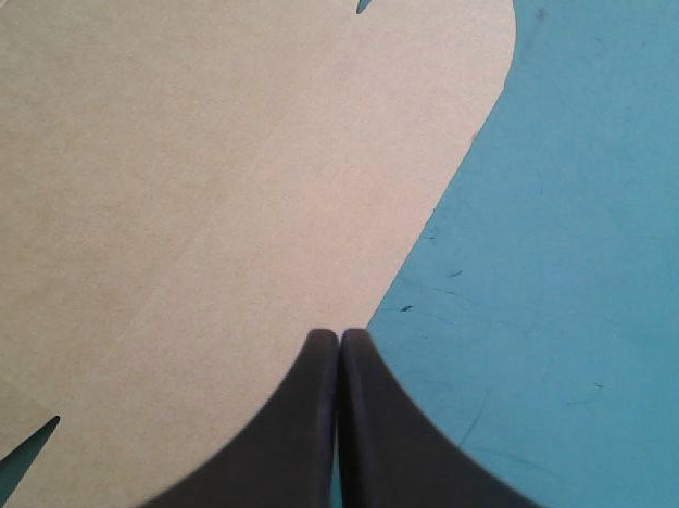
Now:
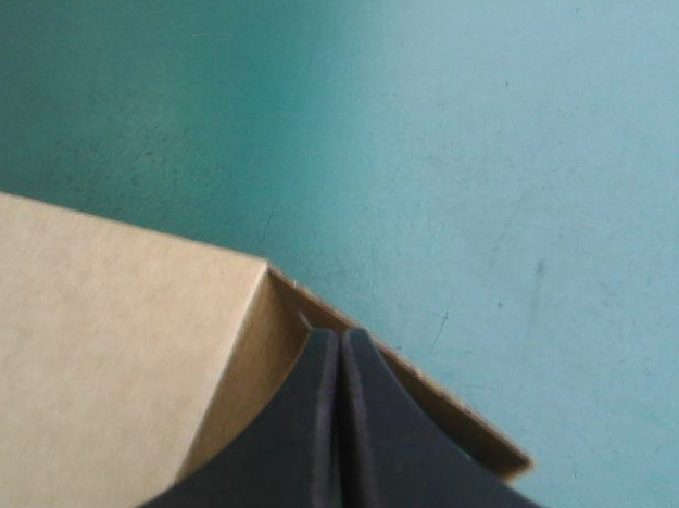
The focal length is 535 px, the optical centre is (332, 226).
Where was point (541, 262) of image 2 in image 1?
[540, 9]
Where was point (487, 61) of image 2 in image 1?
out of view
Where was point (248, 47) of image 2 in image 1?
out of view
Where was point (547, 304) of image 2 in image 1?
[538, 46]
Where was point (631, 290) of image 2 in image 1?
[624, 49]
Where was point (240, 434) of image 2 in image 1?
on the gripper
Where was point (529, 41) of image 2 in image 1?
out of view
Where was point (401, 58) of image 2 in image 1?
out of view
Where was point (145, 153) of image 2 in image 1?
out of view
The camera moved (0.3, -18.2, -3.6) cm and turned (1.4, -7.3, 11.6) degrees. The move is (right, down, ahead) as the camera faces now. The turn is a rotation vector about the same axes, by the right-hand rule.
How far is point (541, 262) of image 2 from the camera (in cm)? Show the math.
Match in image 1: (540, 9)
Lens distortion: small
With the camera's turn undone = (540, 9) rotated by (-1.4, 7.3, -11.6) degrees = (570, -33)
Shift in y = -33 − 262 = -295 px
Pixels from centre = -33 − 226 = -259 px
Depth = (focal length × move down − pixels from centre × move ahead) / shift = (535 × (-18.2) − (-259) × (-3.6)) / (-295) = (-9737 − 932.4) / (-295) = -10669.4 / (-295) = 36.2 cm
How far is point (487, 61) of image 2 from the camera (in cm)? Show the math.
Match in image 1: out of view, so can't triangulate
Depth by eye ≈ 42.5 cm
